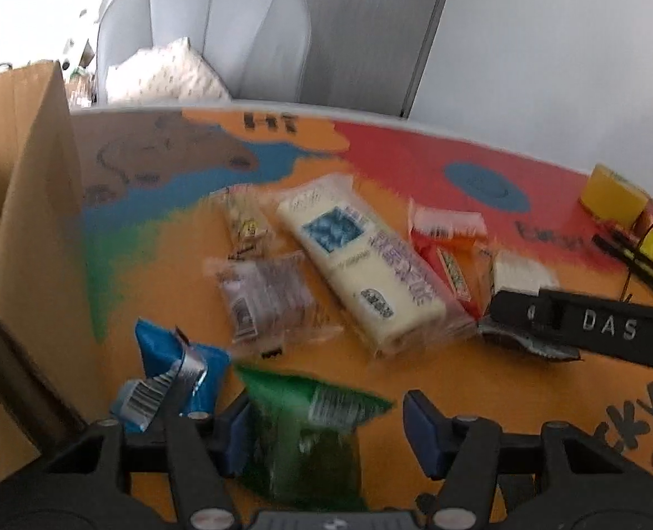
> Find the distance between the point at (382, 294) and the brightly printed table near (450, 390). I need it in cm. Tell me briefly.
5.7 centimeters or so.
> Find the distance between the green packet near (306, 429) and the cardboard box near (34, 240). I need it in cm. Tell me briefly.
9.9 centimeters or so.
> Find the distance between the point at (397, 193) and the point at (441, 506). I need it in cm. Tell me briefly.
28.1 centimeters or so.
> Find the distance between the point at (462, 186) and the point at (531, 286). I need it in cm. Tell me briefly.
16.5 centimeters or so.
